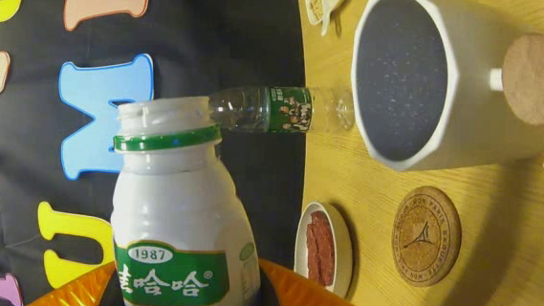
From the white juice bottle located at [184, 242] to the round cork coaster located at [425, 235] it is 23.1 cm.
Of the white juice bottle located at [184, 242] and the round cork coaster located at [425, 235], the more distant from the viewpoint is the round cork coaster.
Seen from the camera, point [105, 32] lies at a depth of 69.9 cm.
The distance of point [291, 303] from point [66, 182] is about 84.7 cm.
The camera is separated from point [66, 182] by 72.9 cm.
Measured from the camera, point [47, 70] is 69.5 cm away.
